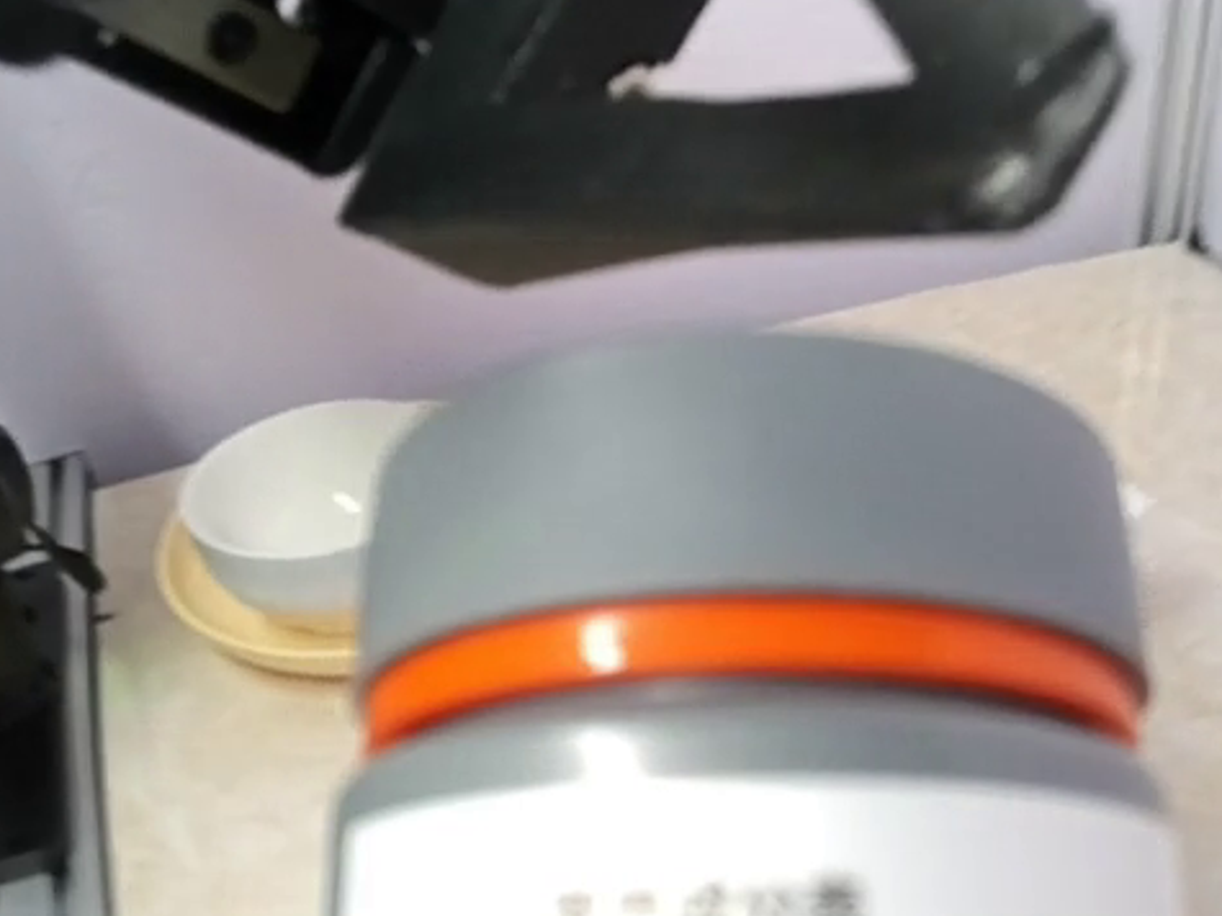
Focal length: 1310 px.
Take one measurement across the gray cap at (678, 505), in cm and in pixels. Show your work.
Physical span ≈ 4.2 cm
Edge pixels: (378, 507), (1116, 503)
Span in pixels = √((1116 − 378)² + (507 − 503)²) = 738 px
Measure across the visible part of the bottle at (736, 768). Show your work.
Physical span ≈ 3.9 cm
Edge pixels: (364, 768), (1140, 768)
Span in pixels = 1140 − 364 = 776 px
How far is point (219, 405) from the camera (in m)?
0.703
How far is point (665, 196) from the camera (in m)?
0.102
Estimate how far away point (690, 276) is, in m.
0.779
